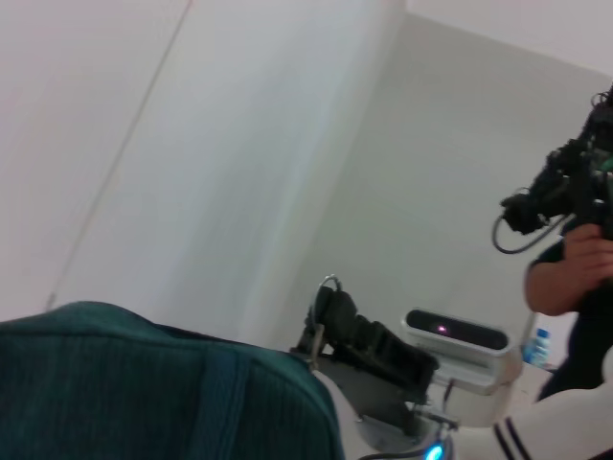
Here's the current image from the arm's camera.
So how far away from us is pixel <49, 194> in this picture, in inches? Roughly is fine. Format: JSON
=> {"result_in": 24}
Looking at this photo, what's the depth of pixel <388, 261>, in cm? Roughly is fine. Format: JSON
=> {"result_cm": 163}
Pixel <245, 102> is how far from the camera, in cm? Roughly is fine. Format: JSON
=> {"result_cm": 94}
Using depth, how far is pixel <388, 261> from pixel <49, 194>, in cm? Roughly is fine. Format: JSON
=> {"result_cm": 114}
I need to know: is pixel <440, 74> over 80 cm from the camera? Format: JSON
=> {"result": true}
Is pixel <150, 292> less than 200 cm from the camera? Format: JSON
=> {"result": true}
